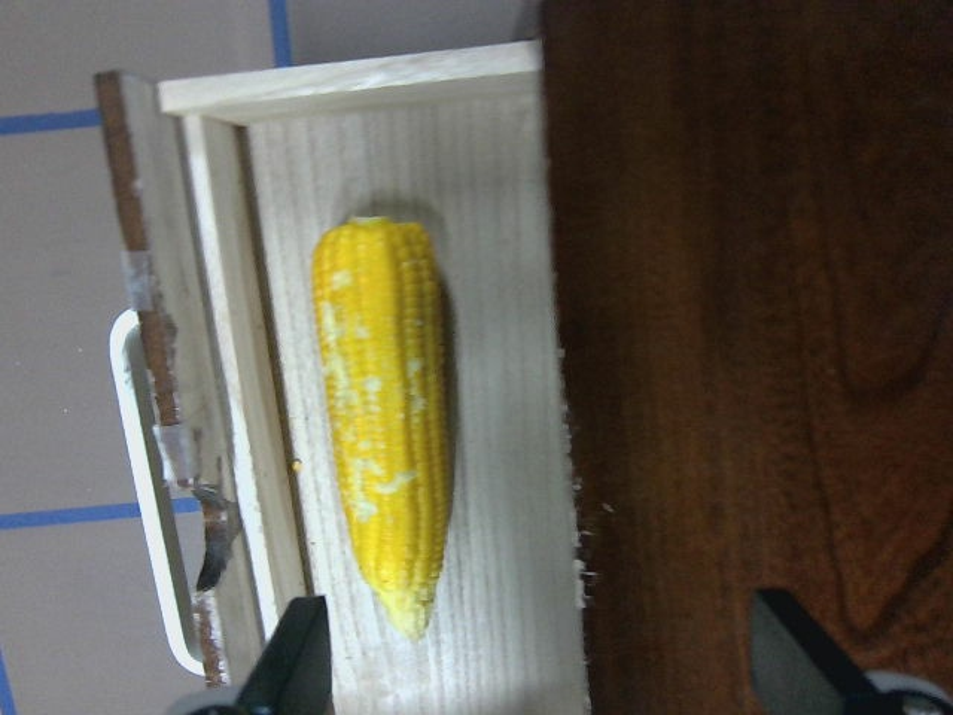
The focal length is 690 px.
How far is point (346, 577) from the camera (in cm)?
33.4
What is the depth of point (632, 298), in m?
0.22
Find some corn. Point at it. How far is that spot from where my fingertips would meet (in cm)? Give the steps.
Where the fingertips would meet: at (534, 608), depth ≈ 16.0 cm
Corn: at (375, 286), depth ≈ 26.1 cm
Forward = object depth - fingertip depth = 26.1 - 16.0 = 10.1 cm
Right of the fingertips ≈ -5.2 cm
Down from the fingertips ≈ -8.5 cm
Total distance = √(forward² + right² + down²) = √(10.1² + (-5.2)² + (-8.5)²) = 14.2 cm
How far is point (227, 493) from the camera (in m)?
0.28
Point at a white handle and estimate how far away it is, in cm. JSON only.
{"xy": [127, 356], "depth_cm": 27.9}
